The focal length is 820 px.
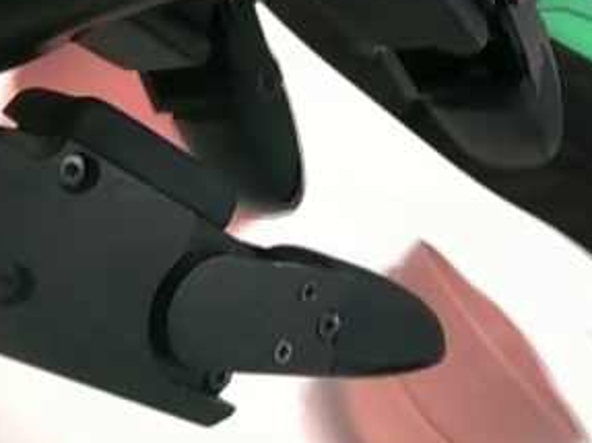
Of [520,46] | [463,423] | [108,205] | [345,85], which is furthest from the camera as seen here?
[345,85]

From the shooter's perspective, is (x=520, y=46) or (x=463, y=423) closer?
(x=520, y=46)

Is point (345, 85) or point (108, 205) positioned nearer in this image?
point (108, 205)

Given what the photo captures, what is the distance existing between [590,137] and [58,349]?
867mm

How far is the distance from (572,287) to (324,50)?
1.256 feet

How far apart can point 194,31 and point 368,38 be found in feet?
0.088

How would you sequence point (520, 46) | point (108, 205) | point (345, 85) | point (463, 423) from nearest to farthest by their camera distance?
1. point (108, 205)
2. point (520, 46)
3. point (463, 423)
4. point (345, 85)

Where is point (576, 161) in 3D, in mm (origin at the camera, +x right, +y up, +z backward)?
(316, 66, -889)

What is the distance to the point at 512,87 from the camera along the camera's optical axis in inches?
5.03

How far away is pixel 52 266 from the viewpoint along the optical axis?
0.285 feet

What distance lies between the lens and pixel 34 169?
84mm

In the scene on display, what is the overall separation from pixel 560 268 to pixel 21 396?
0.472 metres

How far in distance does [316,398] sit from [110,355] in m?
0.317

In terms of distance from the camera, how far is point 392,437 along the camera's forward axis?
366 millimetres

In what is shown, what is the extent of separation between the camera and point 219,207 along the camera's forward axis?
0.344 feet

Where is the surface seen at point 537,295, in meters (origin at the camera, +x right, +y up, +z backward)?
(0.182, -0.057, -0.609)

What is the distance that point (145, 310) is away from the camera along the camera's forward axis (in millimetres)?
95

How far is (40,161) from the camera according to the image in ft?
0.277

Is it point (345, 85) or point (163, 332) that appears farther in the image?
point (345, 85)

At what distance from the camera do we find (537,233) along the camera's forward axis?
686mm

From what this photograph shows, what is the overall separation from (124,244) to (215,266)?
0.012 meters

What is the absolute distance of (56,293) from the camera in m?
0.088

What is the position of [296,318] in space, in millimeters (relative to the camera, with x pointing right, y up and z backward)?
(0, -12, -110)
